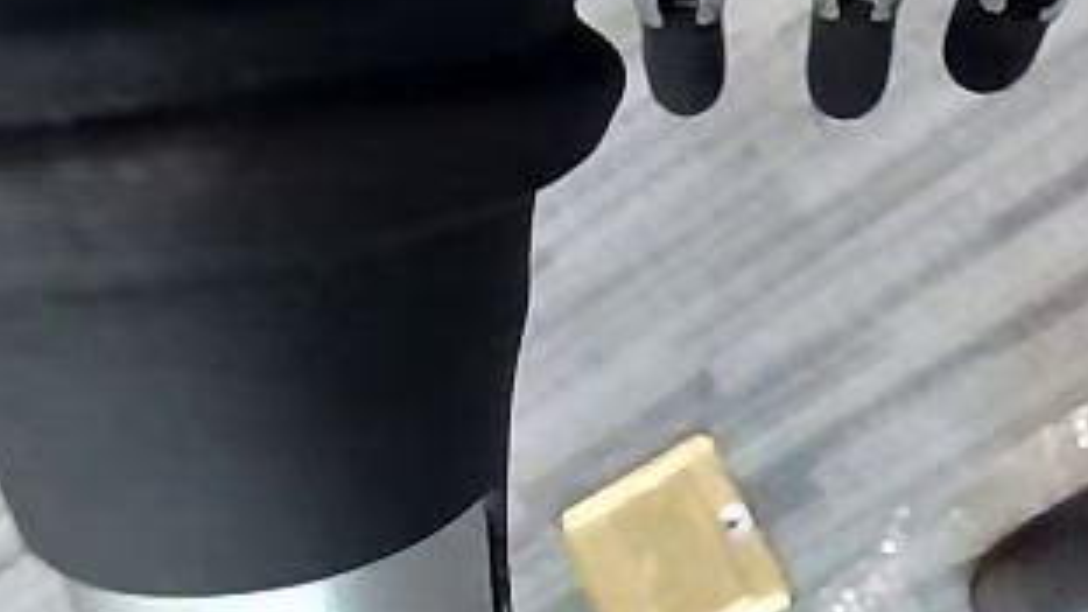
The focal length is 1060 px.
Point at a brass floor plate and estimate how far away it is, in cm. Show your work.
Location: (676, 557)
Edges: (588, 608), (752, 516)
Span in the image = √((752 − 588)² + (608 − 516)²) = 188 px
Actual span ≈ 12.0 cm
Distance from the camera = focal length × actual span / span in the image = 1060 × 12.0 / 188 = 67.7 cm
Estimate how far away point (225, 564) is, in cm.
6.4
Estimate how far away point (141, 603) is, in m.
0.066
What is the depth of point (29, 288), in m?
0.053
